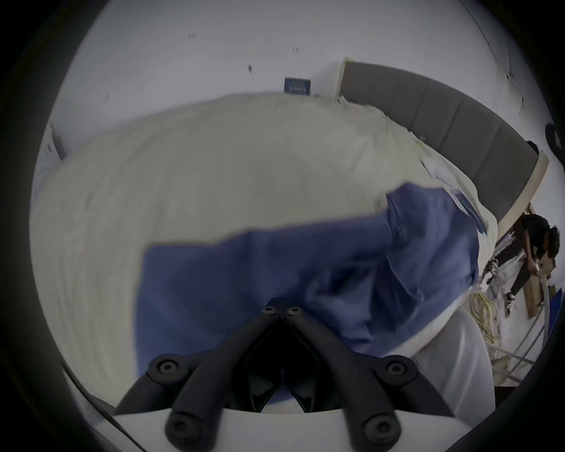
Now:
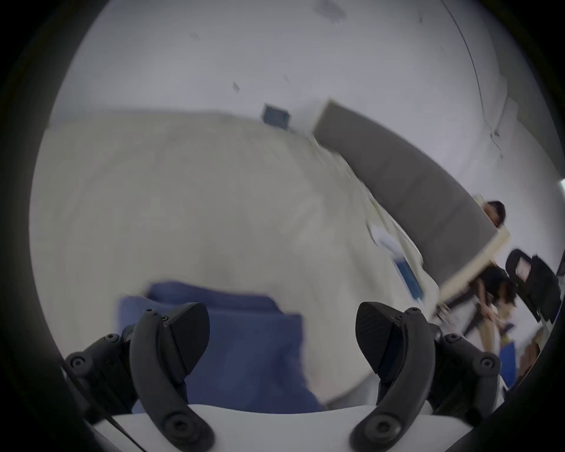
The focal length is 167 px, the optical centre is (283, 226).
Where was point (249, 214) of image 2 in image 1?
[303, 151]
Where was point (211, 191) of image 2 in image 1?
[258, 139]
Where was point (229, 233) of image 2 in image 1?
[288, 166]
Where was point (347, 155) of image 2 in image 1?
[379, 104]
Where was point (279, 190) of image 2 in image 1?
[325, 133]
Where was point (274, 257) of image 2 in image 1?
[340, 183]
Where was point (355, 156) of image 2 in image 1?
[386, 103]
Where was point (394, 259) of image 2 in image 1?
[452, 191]
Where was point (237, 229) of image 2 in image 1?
[295, 163]
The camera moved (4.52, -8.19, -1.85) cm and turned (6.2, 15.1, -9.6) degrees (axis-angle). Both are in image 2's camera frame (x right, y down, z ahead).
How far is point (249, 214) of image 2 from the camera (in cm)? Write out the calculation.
Same point in image 1: (303, 151)
Lens distortion: too large to triangulate
Depth by eye ≈ 32.3 cm
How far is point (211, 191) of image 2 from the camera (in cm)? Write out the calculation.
Same point in image 1: (258, 139)
Lens distortion: too large to triangulate
Depth by eye ≈ 32.0 cm
